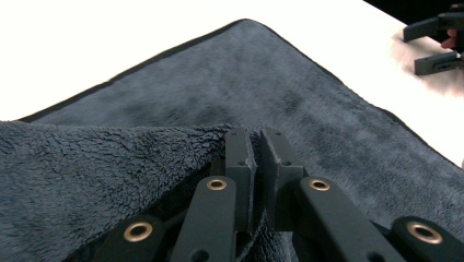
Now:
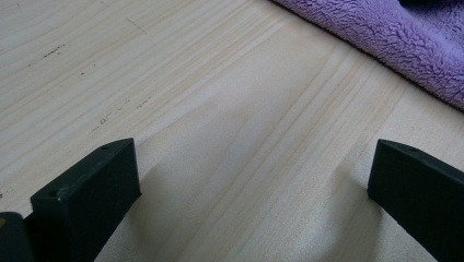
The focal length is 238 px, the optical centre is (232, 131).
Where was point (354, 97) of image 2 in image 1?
out of view
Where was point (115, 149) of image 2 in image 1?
on the gripper
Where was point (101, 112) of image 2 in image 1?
out of view
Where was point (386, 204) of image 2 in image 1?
on the gripper
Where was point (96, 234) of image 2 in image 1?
on the gripper
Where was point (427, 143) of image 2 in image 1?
out of view
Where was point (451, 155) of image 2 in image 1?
out of view
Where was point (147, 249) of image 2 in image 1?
out of view
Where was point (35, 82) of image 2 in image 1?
out of view
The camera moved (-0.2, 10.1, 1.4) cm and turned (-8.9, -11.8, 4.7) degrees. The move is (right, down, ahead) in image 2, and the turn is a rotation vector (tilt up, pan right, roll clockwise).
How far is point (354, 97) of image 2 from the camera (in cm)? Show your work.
In image 1: out of view, so can't triangulate
Depth by eye ≈ 11.9 cm
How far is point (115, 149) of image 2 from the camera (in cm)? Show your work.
In image 1: it moves with the camera, so can't triangulate
Depth by eye ≈ 7.3 cm
